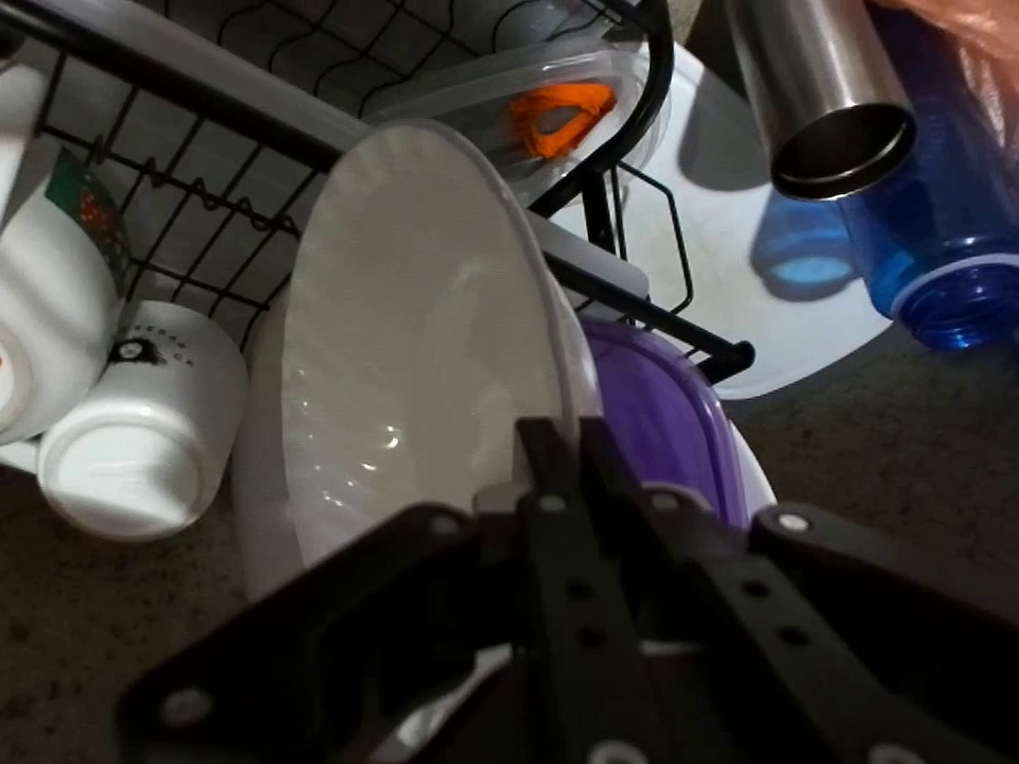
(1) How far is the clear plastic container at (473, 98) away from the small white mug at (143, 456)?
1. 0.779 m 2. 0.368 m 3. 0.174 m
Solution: 2. 0.368 m
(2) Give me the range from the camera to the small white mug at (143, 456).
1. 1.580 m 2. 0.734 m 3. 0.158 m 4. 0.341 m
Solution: 4. 0.341 m
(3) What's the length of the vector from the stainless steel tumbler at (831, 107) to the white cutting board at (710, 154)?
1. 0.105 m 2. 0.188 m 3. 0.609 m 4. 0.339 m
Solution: 2. 0.188 m
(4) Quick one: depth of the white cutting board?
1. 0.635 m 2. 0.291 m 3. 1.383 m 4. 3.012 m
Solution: 1. 0.635 m
